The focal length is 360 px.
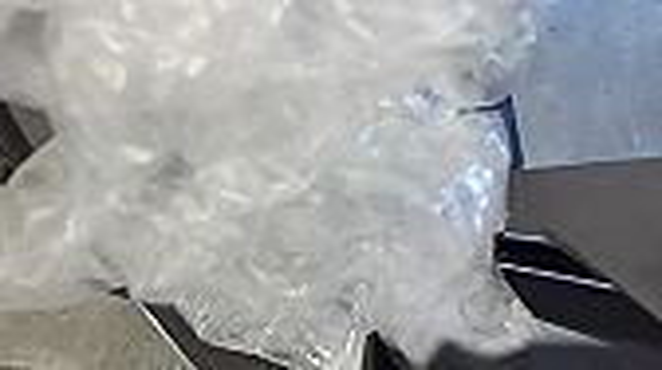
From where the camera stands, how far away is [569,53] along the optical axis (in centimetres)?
116.6

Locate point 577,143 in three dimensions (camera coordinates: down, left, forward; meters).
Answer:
(-0.122, -0.725, 1.051)

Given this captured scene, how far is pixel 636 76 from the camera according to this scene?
3.955ft

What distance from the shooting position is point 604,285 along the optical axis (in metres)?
0.164

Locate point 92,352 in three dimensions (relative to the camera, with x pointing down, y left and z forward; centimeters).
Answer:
(31.6, 44.9, 67.2)

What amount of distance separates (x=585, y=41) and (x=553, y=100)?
0.946ft

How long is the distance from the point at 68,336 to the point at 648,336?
0.832 metres

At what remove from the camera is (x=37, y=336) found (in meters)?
0.652

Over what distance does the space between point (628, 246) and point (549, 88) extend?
1.137m

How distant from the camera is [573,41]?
117.4cm

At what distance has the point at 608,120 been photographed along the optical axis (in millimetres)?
1126

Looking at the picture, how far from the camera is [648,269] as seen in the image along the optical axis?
0.151 metres

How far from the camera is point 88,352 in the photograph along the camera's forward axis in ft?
2.199

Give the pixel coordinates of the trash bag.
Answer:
(265, 186)

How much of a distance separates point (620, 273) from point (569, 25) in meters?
1.331
